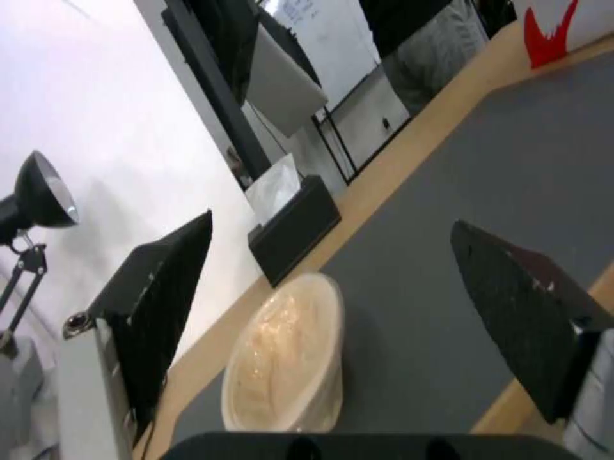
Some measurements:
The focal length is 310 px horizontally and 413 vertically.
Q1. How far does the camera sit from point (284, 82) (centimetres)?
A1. Estimated at 188.7 cm.

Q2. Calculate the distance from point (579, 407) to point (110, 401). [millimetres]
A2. About 104 mm apart.

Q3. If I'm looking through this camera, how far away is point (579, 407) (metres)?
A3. 0.073 m or so.

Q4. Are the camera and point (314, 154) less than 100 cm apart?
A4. nope

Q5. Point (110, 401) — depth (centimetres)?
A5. Depth: 6.1 cm.

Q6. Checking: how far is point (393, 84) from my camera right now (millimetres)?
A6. The camera is 1352 mm from point (393, 84).

